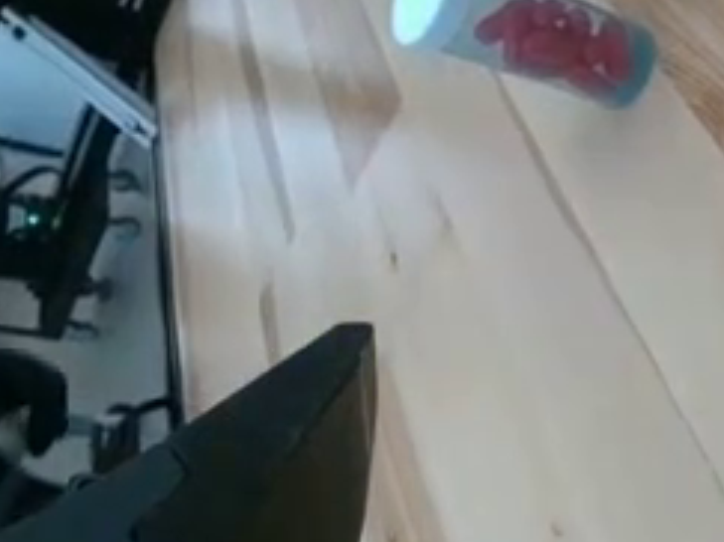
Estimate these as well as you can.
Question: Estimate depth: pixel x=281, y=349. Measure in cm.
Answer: 41.4 centimetres

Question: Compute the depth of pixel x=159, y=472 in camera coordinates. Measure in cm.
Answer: 7.3 centimetres

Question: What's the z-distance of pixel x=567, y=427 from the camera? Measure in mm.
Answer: 233 millimetres

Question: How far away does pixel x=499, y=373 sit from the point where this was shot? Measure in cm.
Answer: 26.3 centimetres

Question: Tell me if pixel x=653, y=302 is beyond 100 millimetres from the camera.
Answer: yes

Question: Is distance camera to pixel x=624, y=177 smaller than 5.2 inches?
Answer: no

